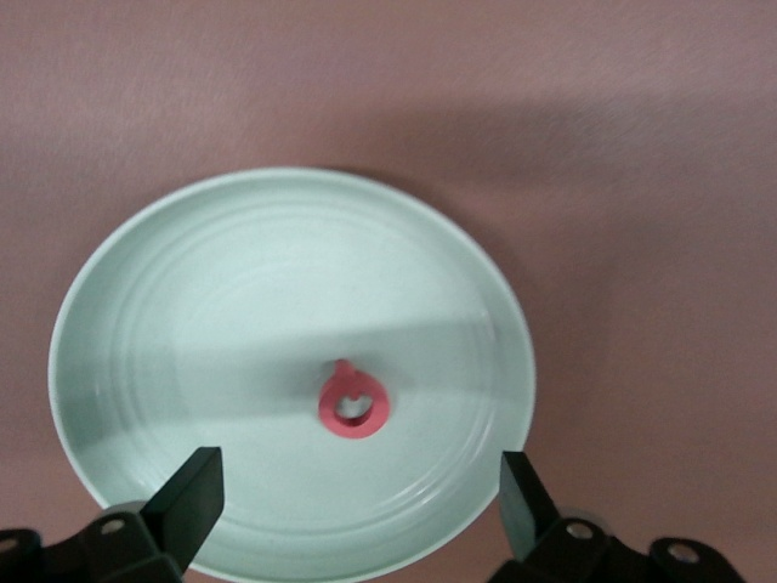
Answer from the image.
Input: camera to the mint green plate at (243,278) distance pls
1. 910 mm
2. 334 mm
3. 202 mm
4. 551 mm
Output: 3.
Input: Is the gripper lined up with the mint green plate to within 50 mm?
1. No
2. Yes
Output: 1.
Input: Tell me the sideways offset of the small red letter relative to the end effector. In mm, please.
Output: Left: 9 mm.
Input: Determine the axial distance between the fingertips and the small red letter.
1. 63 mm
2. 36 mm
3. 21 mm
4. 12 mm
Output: 1.
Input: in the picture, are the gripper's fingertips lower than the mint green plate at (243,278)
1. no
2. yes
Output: 2.
